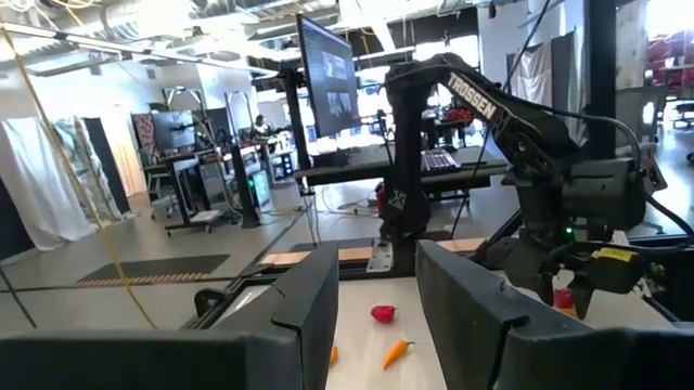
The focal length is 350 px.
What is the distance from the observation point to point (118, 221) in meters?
5.513

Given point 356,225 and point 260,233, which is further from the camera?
point 260,233

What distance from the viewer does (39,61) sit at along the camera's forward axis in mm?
4942

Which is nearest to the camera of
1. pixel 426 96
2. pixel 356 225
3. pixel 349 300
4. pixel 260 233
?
pixel 426 96

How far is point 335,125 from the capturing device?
4.651 feet

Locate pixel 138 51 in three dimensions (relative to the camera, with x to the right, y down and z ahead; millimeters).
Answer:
(-2973, -2071, 4885)

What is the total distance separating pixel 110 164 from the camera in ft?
17.643

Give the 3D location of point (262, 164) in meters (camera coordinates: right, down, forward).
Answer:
(-1.317, -0.525, 5.322)

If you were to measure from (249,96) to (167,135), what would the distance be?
5.736 ft

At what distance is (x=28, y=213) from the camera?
15.397 ft

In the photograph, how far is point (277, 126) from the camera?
5.523 m

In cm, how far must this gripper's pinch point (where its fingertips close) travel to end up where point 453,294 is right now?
3.0

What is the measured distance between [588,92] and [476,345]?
793 mm

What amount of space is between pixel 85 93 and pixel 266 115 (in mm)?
2743

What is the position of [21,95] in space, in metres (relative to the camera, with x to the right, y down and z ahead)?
(-4.557, -1.428, 4.825)

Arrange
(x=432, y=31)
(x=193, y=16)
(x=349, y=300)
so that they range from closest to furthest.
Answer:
(x=349, y=300)
(x=193, y=16)
(x=432, y=31)

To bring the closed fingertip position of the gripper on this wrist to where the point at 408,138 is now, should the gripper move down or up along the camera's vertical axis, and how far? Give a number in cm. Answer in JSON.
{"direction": "up", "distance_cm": 12.8}

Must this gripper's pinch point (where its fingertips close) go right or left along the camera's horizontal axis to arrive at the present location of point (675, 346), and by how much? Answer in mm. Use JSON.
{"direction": "right", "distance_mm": 22}

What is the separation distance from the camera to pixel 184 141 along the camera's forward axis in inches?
169.70

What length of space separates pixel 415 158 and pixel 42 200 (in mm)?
5958

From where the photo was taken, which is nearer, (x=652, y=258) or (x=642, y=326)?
(x=642, y=326)

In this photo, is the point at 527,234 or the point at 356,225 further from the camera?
the point at 356,225

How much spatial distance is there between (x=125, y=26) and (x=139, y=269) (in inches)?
124.88

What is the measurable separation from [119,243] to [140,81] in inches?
110.80

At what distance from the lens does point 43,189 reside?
4.769 m

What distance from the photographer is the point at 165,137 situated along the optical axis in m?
4.081

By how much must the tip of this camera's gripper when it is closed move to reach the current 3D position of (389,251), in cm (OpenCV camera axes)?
(8.4, 10.6, 72.0)
